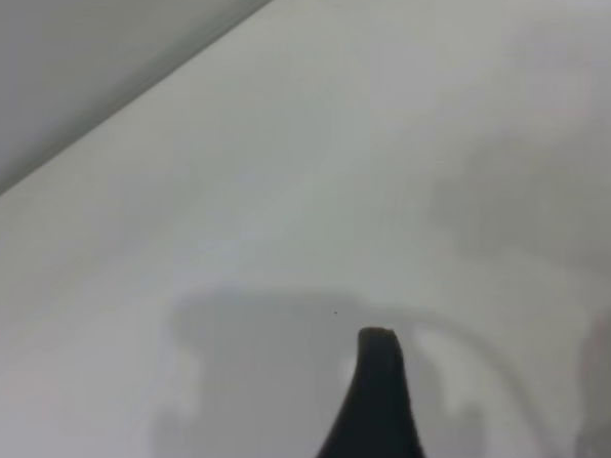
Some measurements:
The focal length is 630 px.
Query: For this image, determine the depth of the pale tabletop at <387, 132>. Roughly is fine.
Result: Approx. 36 cm
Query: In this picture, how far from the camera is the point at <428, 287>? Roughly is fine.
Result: Approx. 34 cm
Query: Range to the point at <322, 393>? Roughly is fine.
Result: Approx. 33 cm
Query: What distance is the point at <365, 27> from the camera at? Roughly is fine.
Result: Approx. 37 cm
